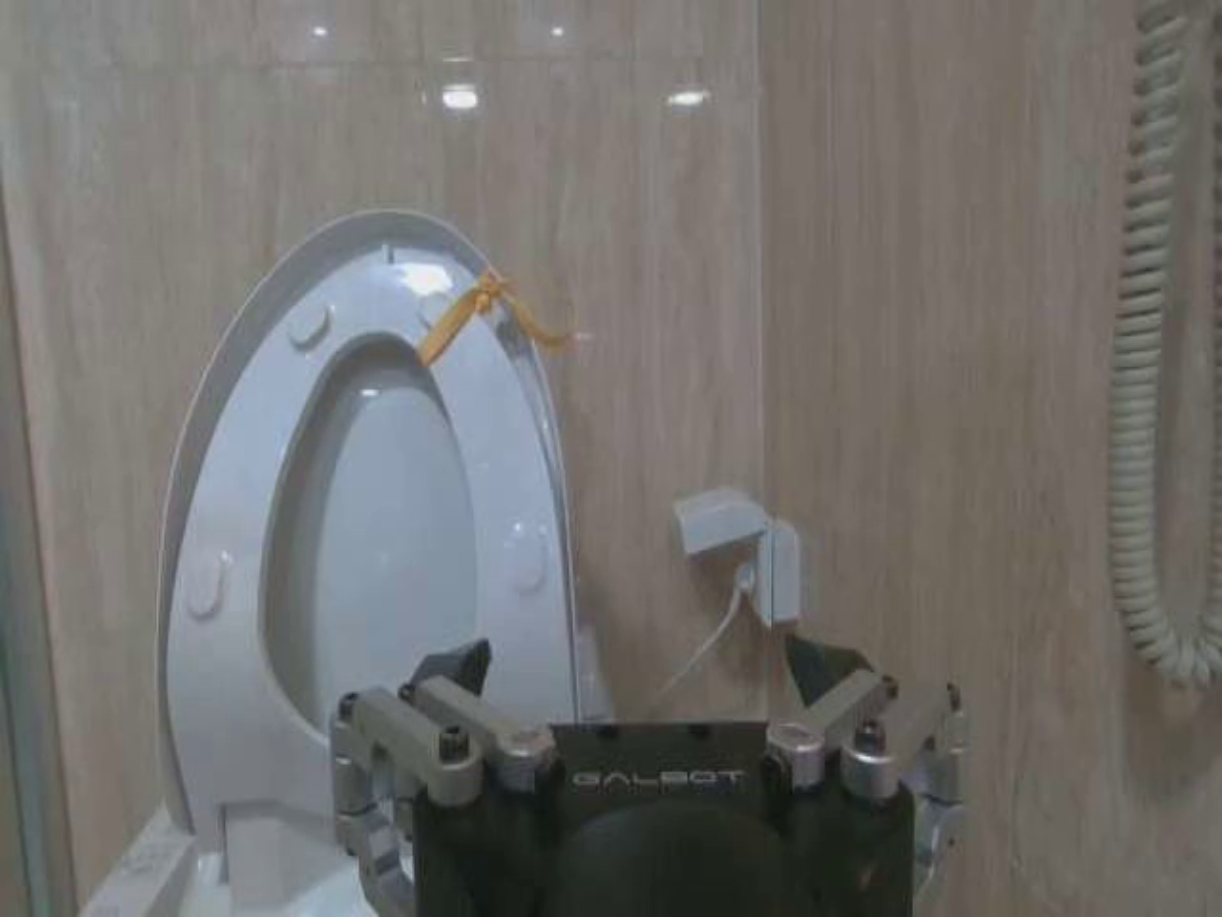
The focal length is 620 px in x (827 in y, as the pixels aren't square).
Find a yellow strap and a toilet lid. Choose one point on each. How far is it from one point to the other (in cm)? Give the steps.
Yellow strap: at (489, 287), depth ~ 60.5 cm
Toilet lid: at (367, 497), depth ~ 62.6 cm
Gap in the image plane ~ 20.0 cm
Depth gap = 62.6 - 60.5 = 2.1 cm
Straight-line distance = sqrt(gap in the image plane**2 + depth gap**2) = sqrt(20.0**2 + 2.1**2) = 20.1 cm
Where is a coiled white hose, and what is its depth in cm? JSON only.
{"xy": [1186, 658], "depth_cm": 27.5}
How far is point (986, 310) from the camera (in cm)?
43.6
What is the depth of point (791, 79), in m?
0.79
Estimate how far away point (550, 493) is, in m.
0.59
